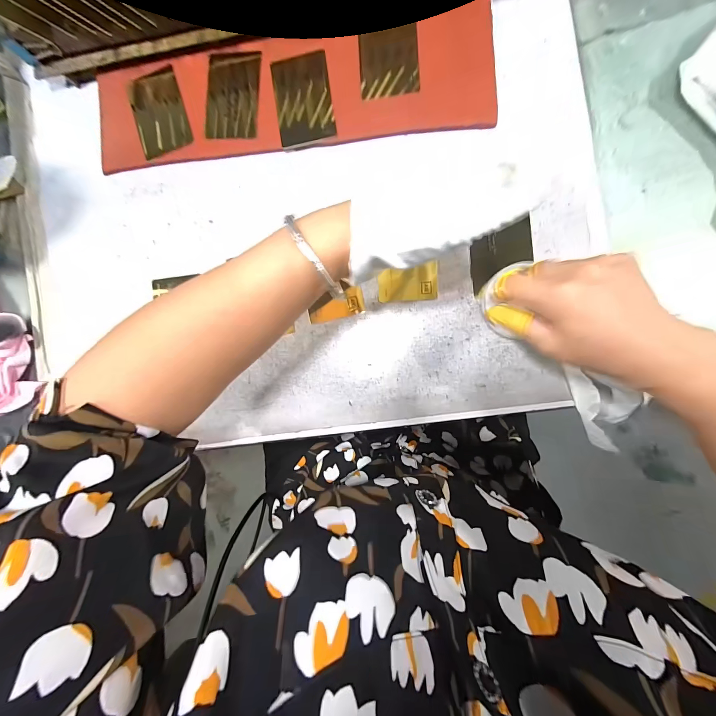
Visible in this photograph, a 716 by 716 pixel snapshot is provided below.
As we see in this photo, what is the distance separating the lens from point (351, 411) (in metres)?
0.29

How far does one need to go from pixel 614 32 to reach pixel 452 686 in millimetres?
483

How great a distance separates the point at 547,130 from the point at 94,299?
463mm

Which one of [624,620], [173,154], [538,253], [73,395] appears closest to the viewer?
[624,620]

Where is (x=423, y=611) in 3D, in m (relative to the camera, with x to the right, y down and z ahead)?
(0.027, 0.107, 0.133)

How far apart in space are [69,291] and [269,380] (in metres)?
0.23

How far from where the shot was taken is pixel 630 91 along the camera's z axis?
27.6 cm

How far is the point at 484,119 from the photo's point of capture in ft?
0.92

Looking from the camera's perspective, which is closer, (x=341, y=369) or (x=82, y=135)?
(x=341, y=369)

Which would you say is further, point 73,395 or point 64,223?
point 64,223

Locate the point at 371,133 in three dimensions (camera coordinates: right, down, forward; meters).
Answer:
(0.012, -0.209, 0.294)

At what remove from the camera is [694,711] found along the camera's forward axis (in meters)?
0.11

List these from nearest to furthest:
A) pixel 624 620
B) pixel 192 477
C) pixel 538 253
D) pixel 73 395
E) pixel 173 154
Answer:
pixel 624 620 → pixel 73 395 → pixel 192 477 → pixel 538 253 → pixel 173 154

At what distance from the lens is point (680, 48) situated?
0.886 ft

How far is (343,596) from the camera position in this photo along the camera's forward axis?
13.0 cm

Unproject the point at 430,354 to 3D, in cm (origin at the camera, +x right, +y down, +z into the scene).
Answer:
(6.6, -0.3, 28.5)

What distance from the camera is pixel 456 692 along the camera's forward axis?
0.12 m

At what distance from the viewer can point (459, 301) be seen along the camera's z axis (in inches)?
11.15

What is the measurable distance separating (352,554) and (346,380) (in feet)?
0.53

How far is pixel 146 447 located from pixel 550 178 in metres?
0.36

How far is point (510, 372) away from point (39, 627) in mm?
308

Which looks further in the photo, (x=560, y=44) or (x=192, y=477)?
(x=560, y=44)

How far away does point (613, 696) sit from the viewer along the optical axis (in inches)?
4.25
